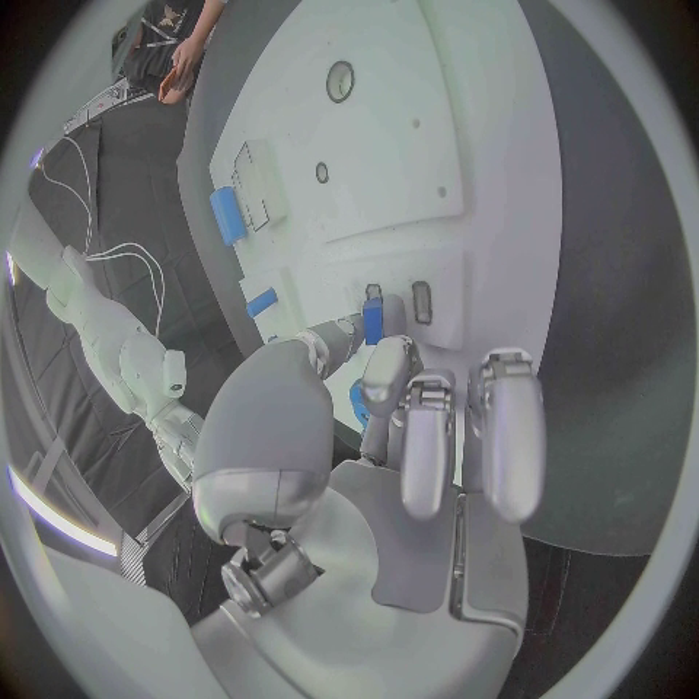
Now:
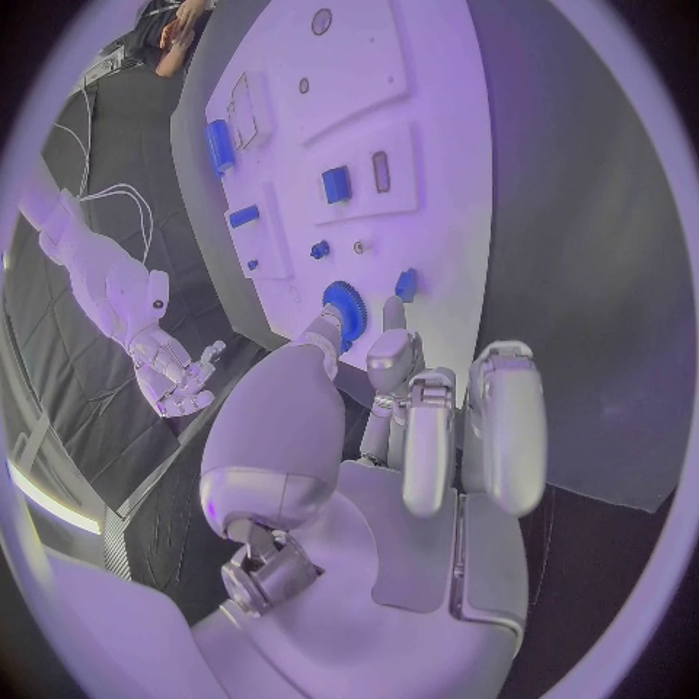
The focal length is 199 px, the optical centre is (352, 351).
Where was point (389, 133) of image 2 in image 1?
[435, 263]
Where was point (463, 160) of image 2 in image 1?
[518, 306]
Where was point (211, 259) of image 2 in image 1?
[227, 311]
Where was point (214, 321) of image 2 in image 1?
[231, 356]
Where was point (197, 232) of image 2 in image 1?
[211, 282]
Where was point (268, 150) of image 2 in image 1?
[283, 234]
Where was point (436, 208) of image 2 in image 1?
[480, 347]
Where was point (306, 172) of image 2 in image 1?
[330, 275]
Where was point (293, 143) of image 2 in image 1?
[312, 235]
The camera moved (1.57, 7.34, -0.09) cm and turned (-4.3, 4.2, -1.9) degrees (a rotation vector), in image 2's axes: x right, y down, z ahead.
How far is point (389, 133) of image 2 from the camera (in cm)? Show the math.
In image 1: (435, 263)
Lens distortion: too large to triangulate
Depth by eye ≈ 10.4 cm
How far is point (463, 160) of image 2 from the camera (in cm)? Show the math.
In image 1: (518, 306)
Lens distortion: too large to triangulate
Depth by eye ≈ 9.3 cm
